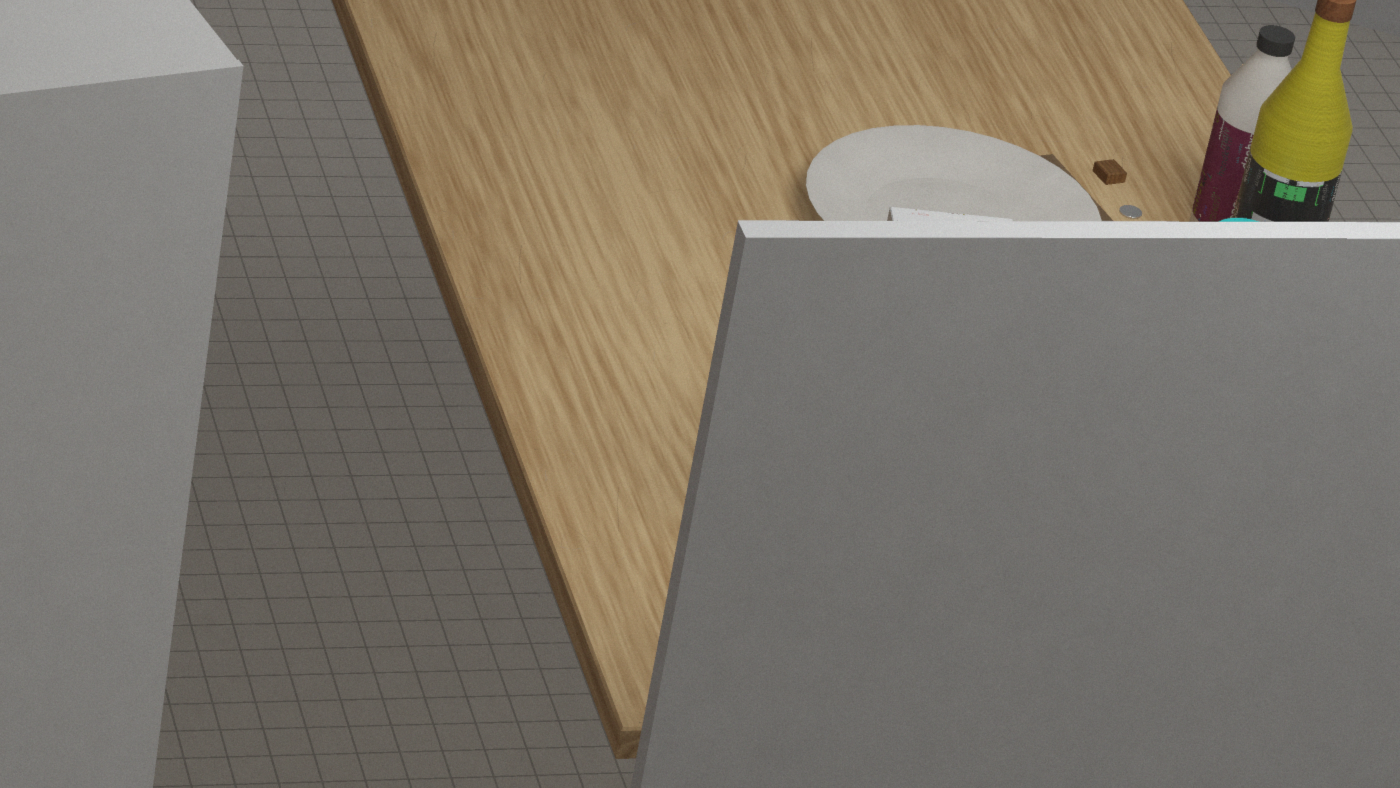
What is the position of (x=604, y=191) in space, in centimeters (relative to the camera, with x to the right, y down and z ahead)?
(-7.9, -16.7, 420.5)

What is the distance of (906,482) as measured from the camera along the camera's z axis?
11.208 feet

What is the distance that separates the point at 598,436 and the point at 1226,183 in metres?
0.659

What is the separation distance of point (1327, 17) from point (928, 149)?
419mm

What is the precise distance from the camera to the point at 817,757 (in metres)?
3.535

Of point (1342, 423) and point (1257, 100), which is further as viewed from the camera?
point (1257, 100)

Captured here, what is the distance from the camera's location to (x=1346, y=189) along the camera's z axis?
20.132 feet

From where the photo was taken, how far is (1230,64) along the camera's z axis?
6355 millimetres

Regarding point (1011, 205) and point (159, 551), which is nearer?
point (159, 551)

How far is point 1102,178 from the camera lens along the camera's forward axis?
4346mm

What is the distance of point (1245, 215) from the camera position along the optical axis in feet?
13.564

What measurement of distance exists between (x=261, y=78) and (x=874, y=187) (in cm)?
181.6

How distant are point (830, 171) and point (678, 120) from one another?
5.98 inches

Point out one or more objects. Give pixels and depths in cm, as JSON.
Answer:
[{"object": "block", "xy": [1109, 172], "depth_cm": 434.1}]

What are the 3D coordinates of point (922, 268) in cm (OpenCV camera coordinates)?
(14.4, -8.1, 331.9)

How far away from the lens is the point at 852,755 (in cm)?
354.2

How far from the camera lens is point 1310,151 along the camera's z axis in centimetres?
407.9

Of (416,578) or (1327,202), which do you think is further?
(416,578)
